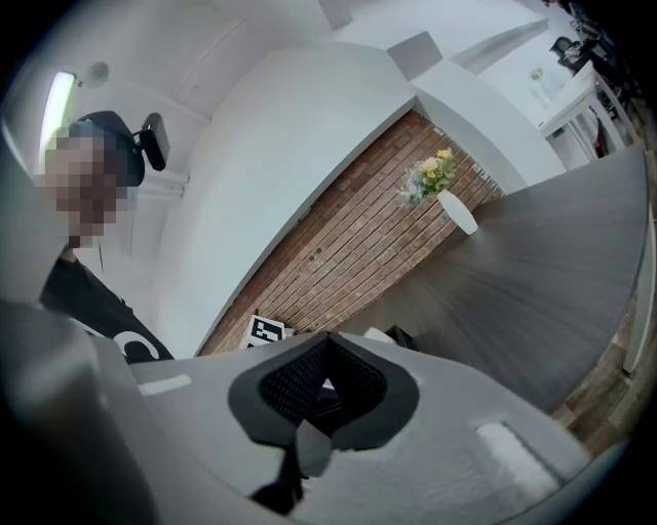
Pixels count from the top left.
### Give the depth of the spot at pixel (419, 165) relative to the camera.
~48.1 centimetres

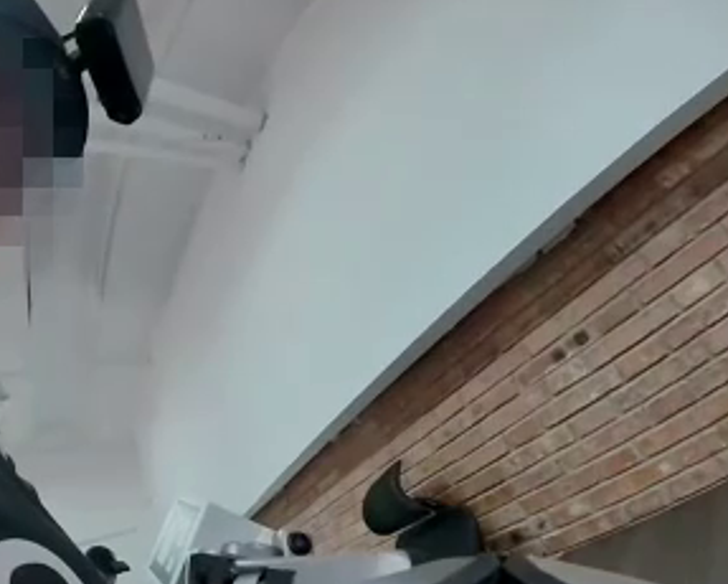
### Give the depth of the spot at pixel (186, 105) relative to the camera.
~155.9 centimetres

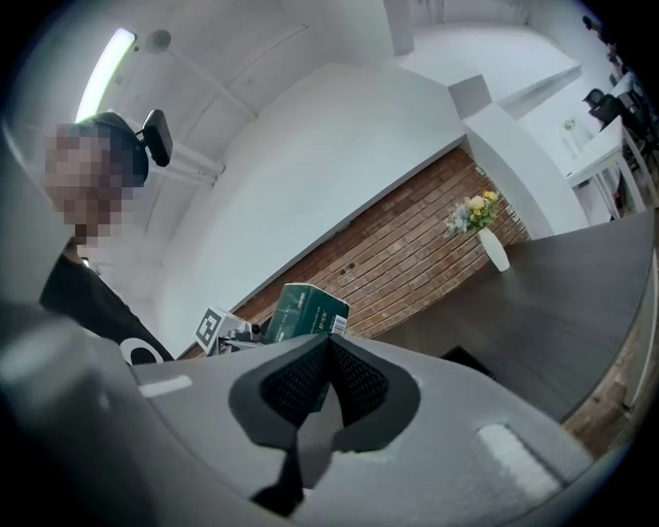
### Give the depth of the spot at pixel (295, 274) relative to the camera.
~104.9 centimetres

